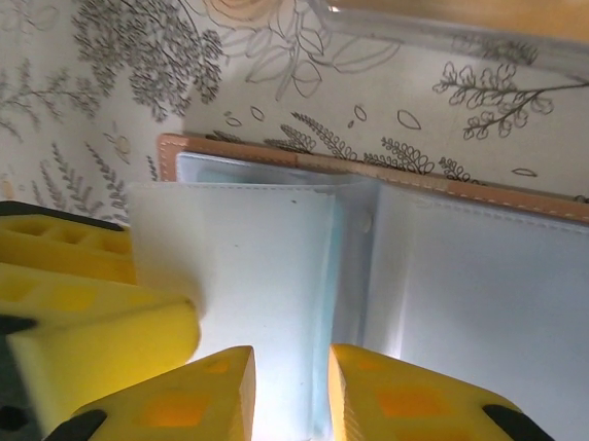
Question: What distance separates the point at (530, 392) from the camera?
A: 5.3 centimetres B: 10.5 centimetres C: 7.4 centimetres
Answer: B

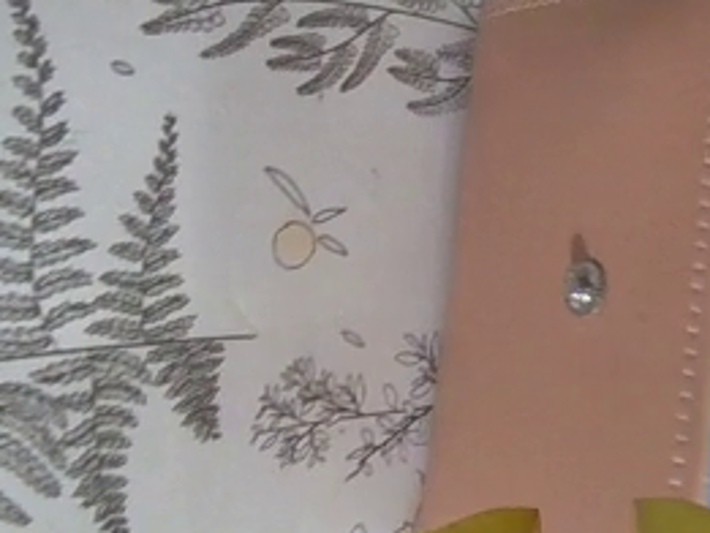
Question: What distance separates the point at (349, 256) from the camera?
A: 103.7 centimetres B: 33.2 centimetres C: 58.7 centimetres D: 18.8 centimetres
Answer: D

